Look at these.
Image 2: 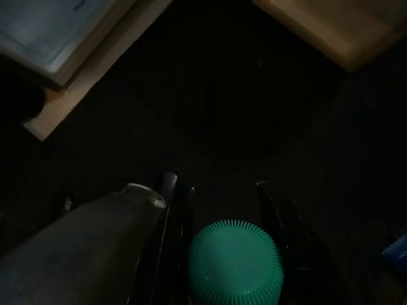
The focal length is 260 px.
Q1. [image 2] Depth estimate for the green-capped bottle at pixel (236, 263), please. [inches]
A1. 2.7

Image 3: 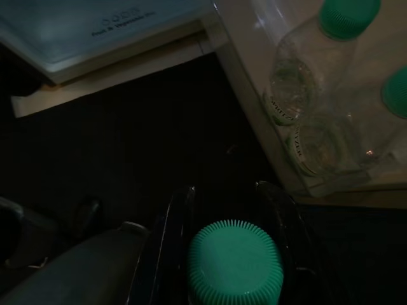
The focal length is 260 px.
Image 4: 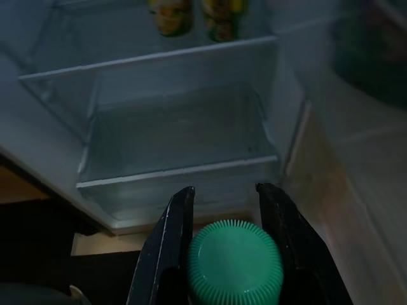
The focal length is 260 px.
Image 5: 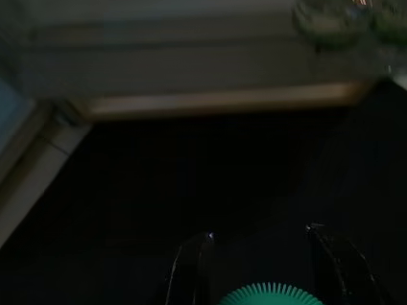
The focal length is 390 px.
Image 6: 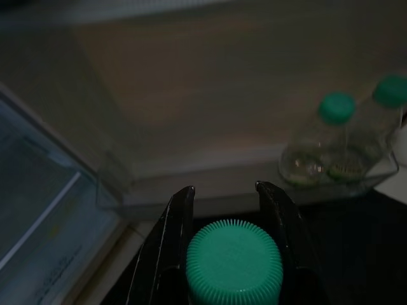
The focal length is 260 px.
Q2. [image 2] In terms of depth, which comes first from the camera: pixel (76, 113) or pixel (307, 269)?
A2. pixel (307, 269)

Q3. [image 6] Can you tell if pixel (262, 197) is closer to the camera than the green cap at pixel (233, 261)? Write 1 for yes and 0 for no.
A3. 0

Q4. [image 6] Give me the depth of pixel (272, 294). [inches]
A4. 2.7

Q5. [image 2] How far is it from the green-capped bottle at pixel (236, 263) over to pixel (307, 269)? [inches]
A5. 0.7

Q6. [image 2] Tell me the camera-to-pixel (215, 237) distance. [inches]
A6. 2.9

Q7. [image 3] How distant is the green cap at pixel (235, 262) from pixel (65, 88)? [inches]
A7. 31.1

